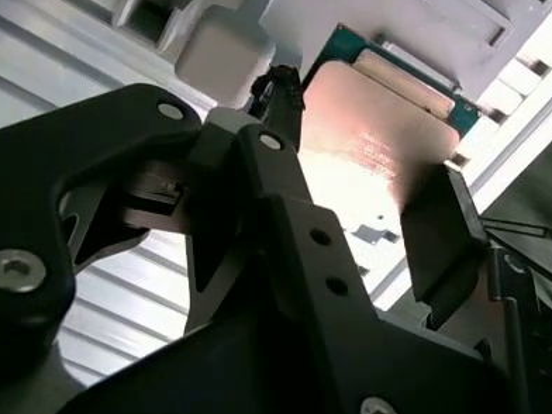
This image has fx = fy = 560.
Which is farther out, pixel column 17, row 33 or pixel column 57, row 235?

Pixel column 17, row 33 is more distant.

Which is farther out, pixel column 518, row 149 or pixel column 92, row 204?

Pixel column 518, row 149 is more distant.

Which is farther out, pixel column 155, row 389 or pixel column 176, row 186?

Pixel column 176, row 186 is more distant.

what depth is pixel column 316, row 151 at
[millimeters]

Roughly 153 millimetres.

